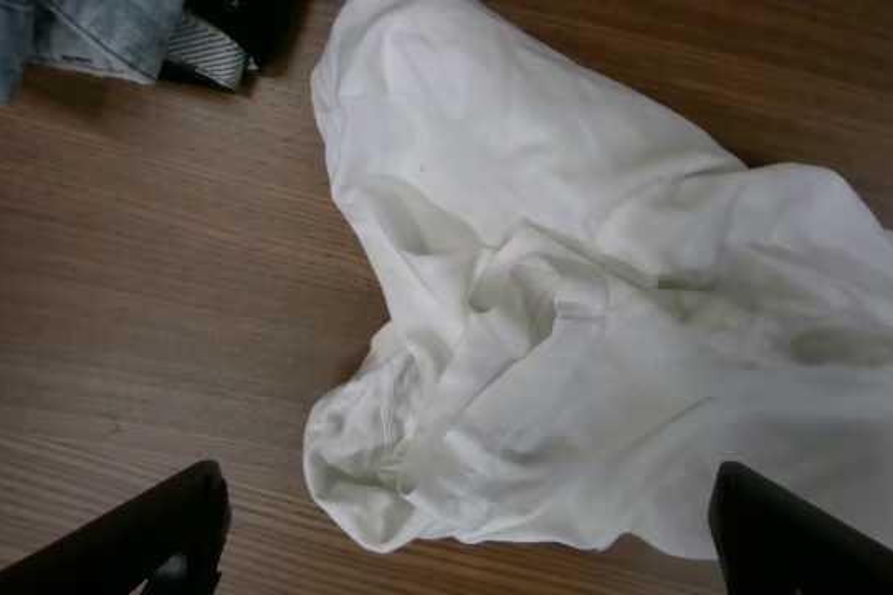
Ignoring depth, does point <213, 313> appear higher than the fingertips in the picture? Yes.
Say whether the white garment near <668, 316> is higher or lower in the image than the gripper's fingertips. Higher.
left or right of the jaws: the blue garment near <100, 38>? Left.
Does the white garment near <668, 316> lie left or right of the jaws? Right.
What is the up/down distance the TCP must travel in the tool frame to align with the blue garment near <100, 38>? Up 7.2 cm.
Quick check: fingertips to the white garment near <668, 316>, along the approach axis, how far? About 13.4 cm.
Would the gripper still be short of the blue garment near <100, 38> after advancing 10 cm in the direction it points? Yes.
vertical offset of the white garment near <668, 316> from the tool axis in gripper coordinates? Down 3.6 cm.
